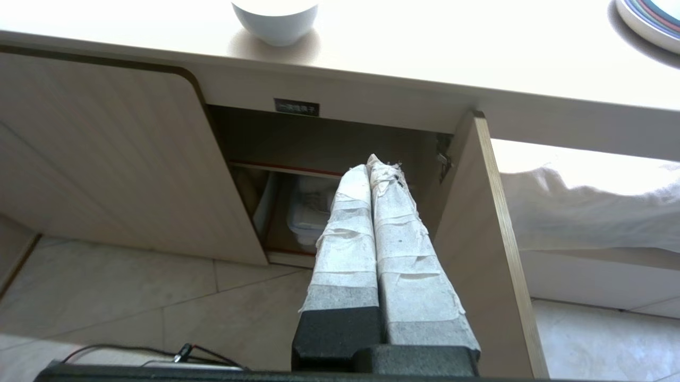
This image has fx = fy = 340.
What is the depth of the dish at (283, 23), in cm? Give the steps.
True span ≈ 8.5 cm
Edge pixels: (241, 23), (313, 23)
Apparent span = 313 − 241 = 72 px
Depth = focal length × true span ÷ apparent span = 340 × 8.5 ÷ 72 = 40.1 cm
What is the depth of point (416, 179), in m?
0.789
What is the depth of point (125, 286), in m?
1.194
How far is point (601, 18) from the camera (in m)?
0.508
